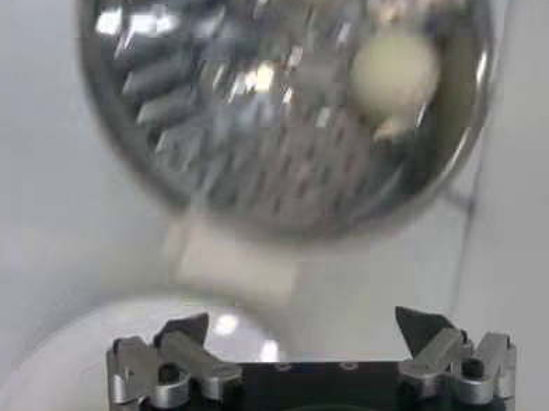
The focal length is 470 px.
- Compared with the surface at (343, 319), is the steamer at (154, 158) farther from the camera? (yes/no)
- no
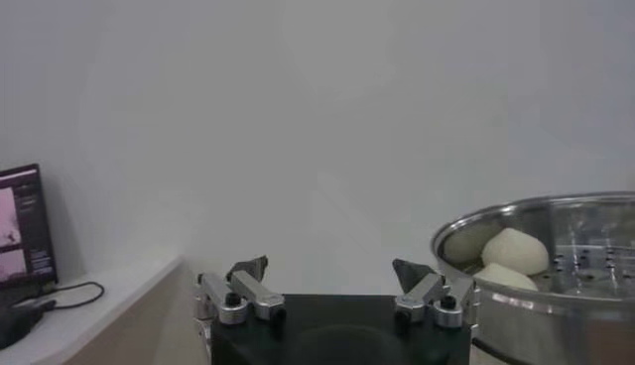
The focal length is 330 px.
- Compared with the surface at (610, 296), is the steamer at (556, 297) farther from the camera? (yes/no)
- no
